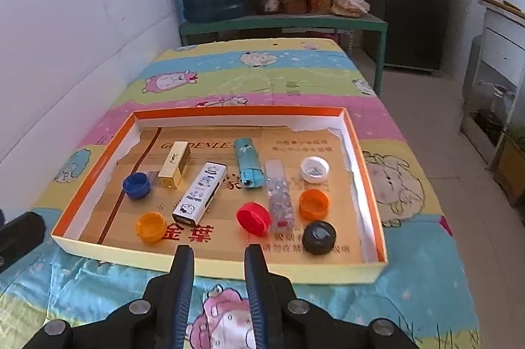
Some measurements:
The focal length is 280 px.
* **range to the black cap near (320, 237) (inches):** 8.9
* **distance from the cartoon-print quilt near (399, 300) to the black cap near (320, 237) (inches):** 3.6
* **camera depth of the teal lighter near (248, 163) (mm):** 304
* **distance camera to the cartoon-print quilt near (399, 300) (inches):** 7.2
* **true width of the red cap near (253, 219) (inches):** 1.3
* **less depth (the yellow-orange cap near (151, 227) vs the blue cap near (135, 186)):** yellow-orange cap
